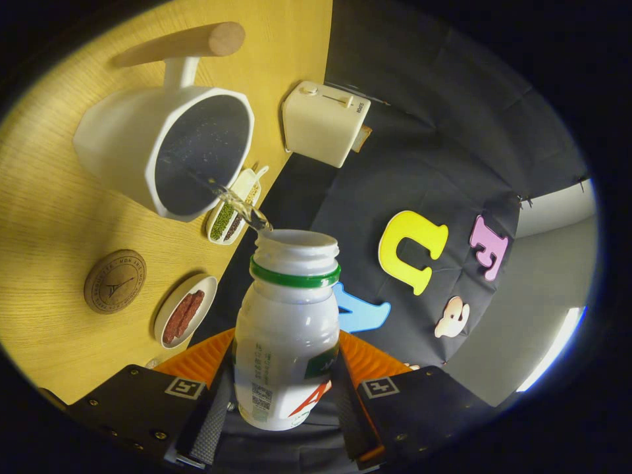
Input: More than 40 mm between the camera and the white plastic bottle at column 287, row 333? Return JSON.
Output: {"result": true}
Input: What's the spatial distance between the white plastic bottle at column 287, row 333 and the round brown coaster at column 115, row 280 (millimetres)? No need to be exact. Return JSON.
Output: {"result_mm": 190}
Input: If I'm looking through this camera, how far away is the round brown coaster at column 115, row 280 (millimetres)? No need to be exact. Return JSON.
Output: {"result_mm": 137}
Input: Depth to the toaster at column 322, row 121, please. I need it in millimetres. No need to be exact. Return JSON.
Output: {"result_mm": 330}
